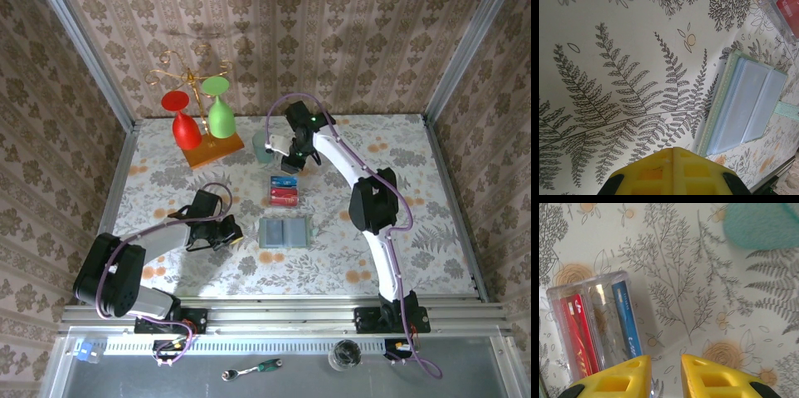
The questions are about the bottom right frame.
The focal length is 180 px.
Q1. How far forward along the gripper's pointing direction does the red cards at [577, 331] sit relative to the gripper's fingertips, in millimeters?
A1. 58 mm

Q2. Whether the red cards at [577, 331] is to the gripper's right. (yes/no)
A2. no

